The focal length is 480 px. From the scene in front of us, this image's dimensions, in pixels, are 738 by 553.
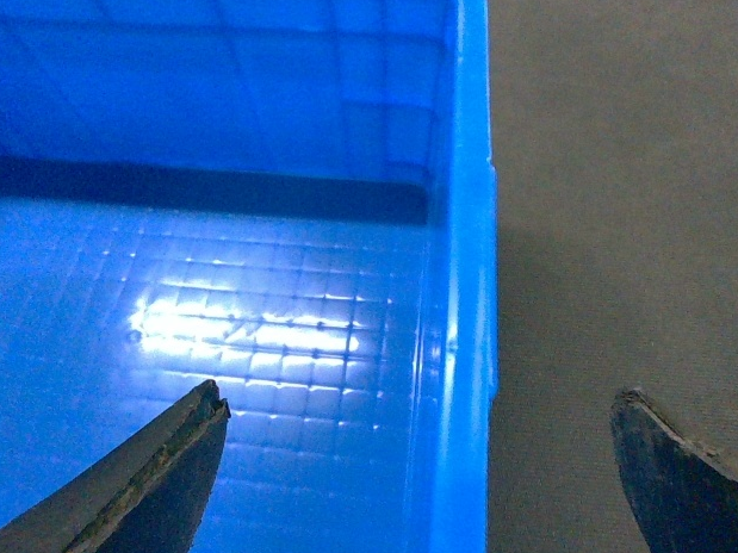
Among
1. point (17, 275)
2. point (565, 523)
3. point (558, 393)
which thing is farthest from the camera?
point (17, 275)

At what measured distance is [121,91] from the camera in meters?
0.318

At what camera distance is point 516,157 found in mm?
400

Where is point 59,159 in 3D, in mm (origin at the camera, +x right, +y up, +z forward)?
(-251, 95, 392)

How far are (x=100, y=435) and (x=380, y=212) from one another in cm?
23.5

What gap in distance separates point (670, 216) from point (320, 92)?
11.07 inches

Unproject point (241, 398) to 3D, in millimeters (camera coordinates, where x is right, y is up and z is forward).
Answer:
(-79, -76, 296)

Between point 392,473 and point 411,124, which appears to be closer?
point 392,473

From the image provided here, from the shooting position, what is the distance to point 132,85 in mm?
313

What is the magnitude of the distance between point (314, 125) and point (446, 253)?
185 millimetres

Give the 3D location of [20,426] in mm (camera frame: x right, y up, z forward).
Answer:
(-215, -93, 295)

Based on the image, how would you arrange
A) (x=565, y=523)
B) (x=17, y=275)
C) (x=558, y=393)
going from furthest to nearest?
1. (x=17, y=275)
2. (x=558, y=393)
3. (x=565, y=523)

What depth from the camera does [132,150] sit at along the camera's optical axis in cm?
37.2

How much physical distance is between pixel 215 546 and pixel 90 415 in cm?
11.5

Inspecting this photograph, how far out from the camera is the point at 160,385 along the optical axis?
0.993 ft

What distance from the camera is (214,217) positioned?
363 mm

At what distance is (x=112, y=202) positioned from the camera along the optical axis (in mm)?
374

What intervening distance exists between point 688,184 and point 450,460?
1.198ft

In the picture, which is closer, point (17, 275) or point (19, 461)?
point (19, 461)

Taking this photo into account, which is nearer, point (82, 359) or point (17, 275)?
point (82, 359)

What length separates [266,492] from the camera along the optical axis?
27.0 cm

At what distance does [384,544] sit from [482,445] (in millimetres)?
160

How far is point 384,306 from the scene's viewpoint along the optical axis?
0.322 meters
